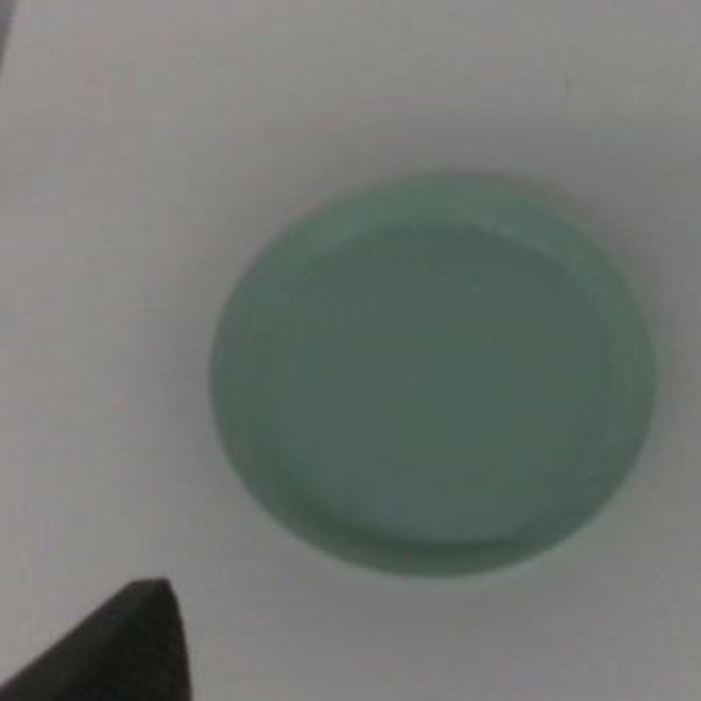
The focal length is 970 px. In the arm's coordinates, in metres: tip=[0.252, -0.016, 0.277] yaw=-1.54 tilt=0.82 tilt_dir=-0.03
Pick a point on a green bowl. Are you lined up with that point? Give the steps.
Green bowl: at (428, 375)
Where the gripper would land if lowered vertically: below the image
Gap right in the image: about 0.006 m
Gap up in the image: about 0.163 m
Image right, in the arm's axes = (cos(yaw), sin(yaw)) = (cos(-1.54), sin(-1.54)) = (0.031, -1.000)
Image up, in the arm's axes = (-sin(yaw), cos(yaw)) = (1.000, 0.031)
Move = gap right * image right + gap up * image up = 0.006 * (0.031, -1.000) + 0.163 * (1.000, 0.031) = (0.163, -0.001) m
Target = tip + move = (0.252, -0.016) + (0.163, -0.001) = (0.415, -0.017) m
Distance to move = sqrt(0.163^2 + (-0.001)^2) = 0.163 m
Lined up (within 0.02 m)? 0.163 >= 0.02, so no
